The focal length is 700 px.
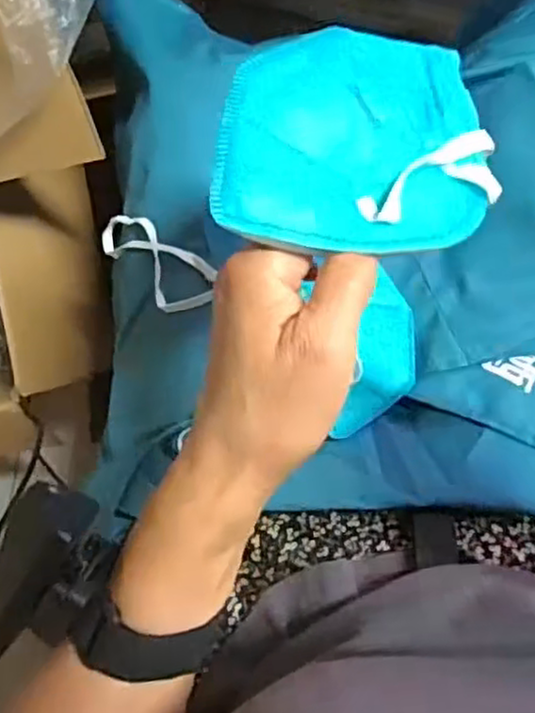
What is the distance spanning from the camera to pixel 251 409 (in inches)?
10.31

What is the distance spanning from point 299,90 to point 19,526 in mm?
215

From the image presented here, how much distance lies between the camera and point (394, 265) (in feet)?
1.606

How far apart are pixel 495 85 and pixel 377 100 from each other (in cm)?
21.7

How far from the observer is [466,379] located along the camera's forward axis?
1.449 feet

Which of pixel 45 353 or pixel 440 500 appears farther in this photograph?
pixel 45 353

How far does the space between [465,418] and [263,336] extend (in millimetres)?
222

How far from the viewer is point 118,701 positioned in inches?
11.85

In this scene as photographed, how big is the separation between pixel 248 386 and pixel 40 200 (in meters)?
0.482

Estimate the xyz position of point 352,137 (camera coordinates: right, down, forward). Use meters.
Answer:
(0.034, -0.089, 0.279)

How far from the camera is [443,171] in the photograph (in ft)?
0.937

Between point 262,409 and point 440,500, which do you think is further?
point 440,500

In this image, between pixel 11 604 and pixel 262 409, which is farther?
pixel 11 604

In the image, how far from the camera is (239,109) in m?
0.266

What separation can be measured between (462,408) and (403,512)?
3.02 inches

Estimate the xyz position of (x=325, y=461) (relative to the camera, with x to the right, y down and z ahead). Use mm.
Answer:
(35, 63, 424)

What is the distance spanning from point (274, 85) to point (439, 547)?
0.853ft

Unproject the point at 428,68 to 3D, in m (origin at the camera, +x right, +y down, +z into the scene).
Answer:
(0.071, -0.128, 0.305)

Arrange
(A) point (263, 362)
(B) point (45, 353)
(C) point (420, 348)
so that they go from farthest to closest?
(B) point (45, 353) > (C) point (420, 348) > (A) point (263, 362)

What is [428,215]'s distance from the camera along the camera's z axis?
0.276 meters

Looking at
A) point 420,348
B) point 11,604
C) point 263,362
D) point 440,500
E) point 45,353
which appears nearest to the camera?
point 263,362

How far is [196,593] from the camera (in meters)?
0.290

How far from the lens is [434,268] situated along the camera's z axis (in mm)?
476
